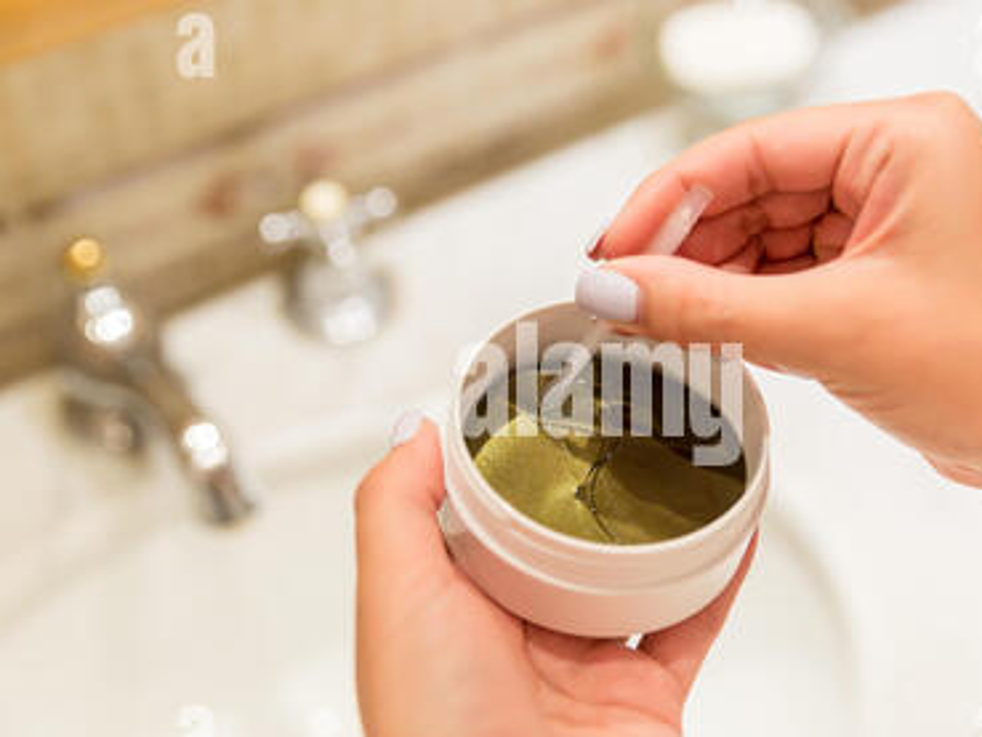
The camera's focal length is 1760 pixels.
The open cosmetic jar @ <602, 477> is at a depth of four hundred fifty-seven millimetres.
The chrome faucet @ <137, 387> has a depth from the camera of five hundred fifty-two millimetres.
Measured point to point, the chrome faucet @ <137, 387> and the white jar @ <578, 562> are one hundred ninety-eight millimetres apart.
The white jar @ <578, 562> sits four hundred twenty millimetres from the camera.
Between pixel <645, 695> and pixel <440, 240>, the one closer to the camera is pixel <645, 695>.
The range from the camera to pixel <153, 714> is five hundred eighty millimetres.
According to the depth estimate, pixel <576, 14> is six hundred twenty-two millimetres from the camera.
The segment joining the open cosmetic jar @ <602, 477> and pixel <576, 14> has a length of two hundred thirty millimetres.
